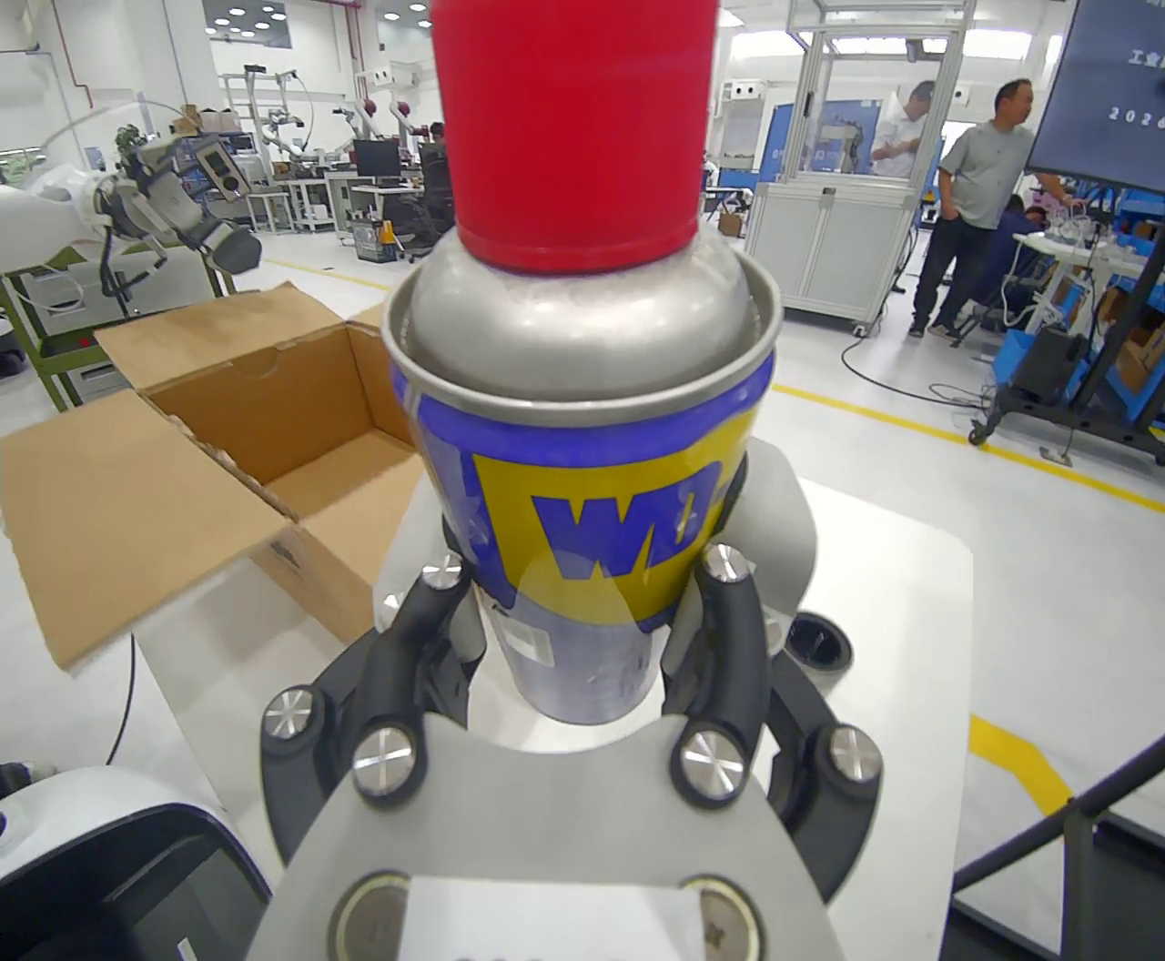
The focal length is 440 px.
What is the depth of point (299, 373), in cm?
50.0
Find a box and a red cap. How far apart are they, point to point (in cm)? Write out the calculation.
Box: pixel (257, 435), depth ≈ 48.6 cm
Red cap: pixel (576, 108), depth ≈ 4.6 cm
Offset across the image ≈ 35.4 cm
Depth offset = 48.6 - 4.6 = 44.0 cm
Distance = √(offset across the image² + depth offset²) = √(35.4² + 44.0²) = 56.5 cm
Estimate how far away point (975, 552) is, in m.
1.31
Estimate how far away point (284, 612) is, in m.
0.39
